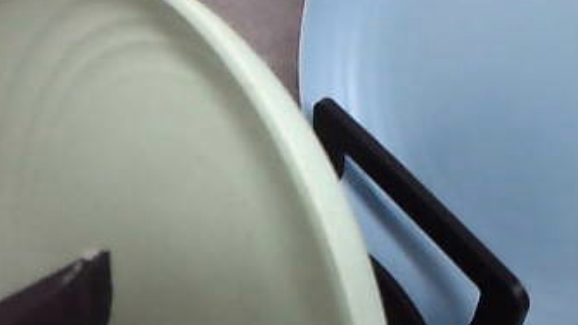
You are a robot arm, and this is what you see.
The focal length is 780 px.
Query: For the green plate seen at (144, 253), what's the left/right correction for the gripper?
Result: Probably 6.1 cm left.
Query: Relative to the hand, does the blue plate seen at (575, 63) fall on the left or right?
Result: Right for the blue plate seen at (575, 63).
Query: Would a 5 cm advance of the TCP along its approach vector fall short of the green plate seen at (144, 253)? Answer yes or no.
Result: yes
Query: How far forward is the blue plate seen at (575, 63), measured from the fingertips along where the gripper points?
Result: Still 13.9 cm.
